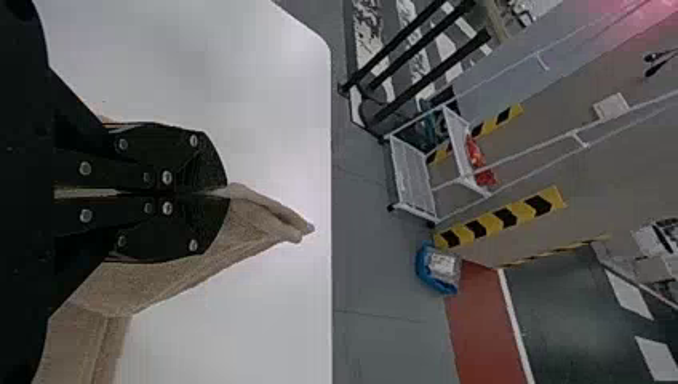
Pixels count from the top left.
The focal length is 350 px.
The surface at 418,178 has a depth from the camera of 2.3m.
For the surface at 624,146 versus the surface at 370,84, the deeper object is the surface at 370,84.
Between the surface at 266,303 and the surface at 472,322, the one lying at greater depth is the surface at 472,322.
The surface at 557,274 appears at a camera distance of 3.8m.
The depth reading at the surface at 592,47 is 1.9m.
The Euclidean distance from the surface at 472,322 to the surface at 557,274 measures 2.2m.
